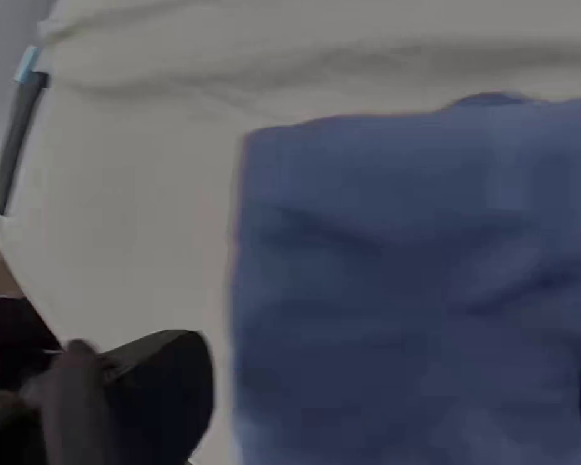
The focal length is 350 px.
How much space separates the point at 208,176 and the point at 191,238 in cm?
4.0

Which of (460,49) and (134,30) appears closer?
(460,49)

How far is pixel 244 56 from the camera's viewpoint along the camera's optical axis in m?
0.201

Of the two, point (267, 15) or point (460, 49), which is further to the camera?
point (267, 15)

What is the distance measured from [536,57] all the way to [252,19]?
0.175 metres

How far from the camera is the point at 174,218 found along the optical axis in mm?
233

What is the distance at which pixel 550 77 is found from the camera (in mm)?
128

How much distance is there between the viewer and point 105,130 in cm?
27.7

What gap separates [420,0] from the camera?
157 millimetres

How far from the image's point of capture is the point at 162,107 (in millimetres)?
238

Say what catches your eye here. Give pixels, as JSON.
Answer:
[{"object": "folded blue shirt", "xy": [481, 304]}]

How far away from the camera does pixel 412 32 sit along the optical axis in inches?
6.19

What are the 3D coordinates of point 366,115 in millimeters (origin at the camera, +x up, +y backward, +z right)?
(58, -166, 36)

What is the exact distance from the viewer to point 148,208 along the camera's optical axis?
0.245 meters

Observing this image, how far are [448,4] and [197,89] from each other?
0.529ft

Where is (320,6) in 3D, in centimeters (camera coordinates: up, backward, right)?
(13.3, -18.3, 1.1)

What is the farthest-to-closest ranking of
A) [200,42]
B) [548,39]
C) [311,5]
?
[200,42] → [311,5] → [548,39]

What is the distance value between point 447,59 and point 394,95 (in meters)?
0.033
